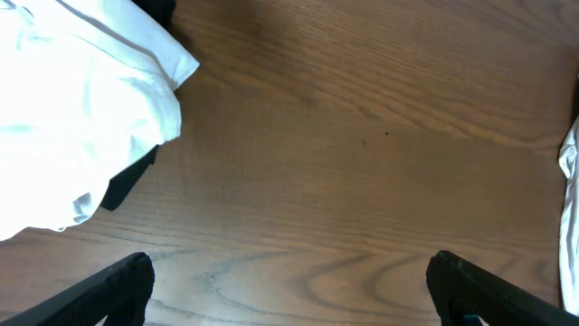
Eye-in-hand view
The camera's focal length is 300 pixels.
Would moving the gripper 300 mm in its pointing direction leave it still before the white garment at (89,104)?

no

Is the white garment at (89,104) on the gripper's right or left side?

left

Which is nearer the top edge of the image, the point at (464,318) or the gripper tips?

the gripper tips

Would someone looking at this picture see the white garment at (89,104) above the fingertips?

yes

